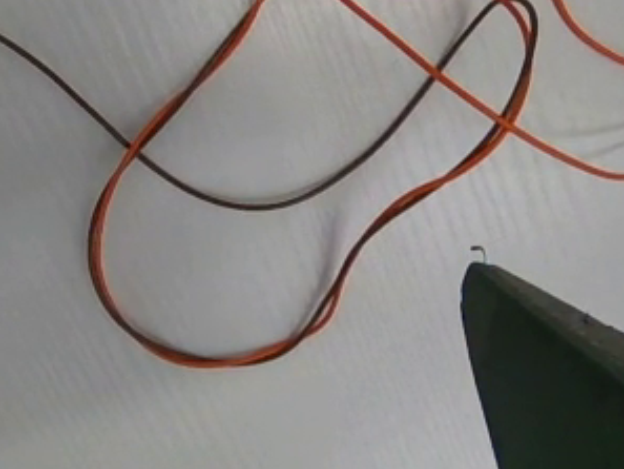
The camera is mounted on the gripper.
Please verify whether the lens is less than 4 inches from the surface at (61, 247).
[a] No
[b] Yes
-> a
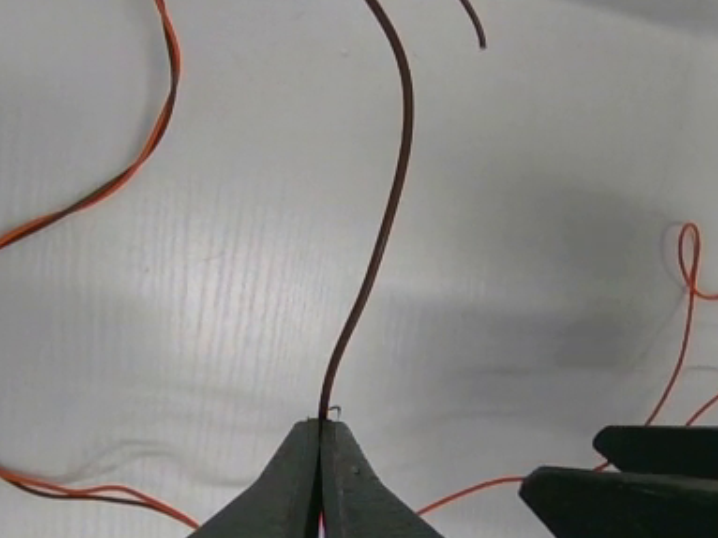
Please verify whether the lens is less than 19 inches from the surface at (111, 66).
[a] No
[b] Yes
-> b
